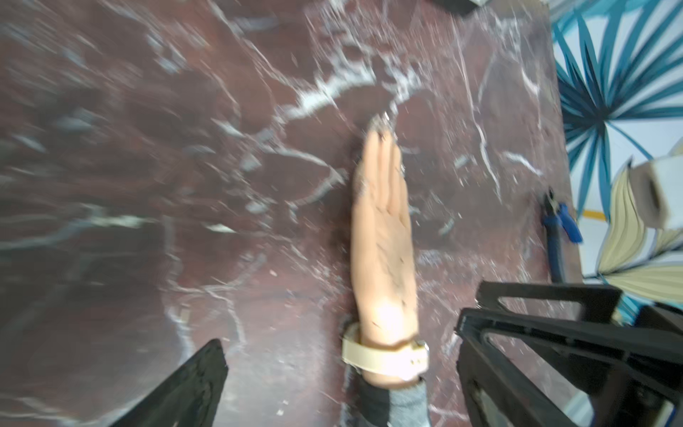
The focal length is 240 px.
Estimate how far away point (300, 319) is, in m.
0.187
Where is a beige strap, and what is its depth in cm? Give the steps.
Pixel: (404, 362)
Edges: (342, 341), (428, 366)
Size in pixels = √((428 - 342)² + (366 - 341)²) = 90 px
Actual size ≈ 6.5 cm
Distance = focal length × actual size / size in pixels = 240 × 6.5 / 90 = 17.3 cm
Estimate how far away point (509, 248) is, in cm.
35.0
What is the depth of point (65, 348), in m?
0.125
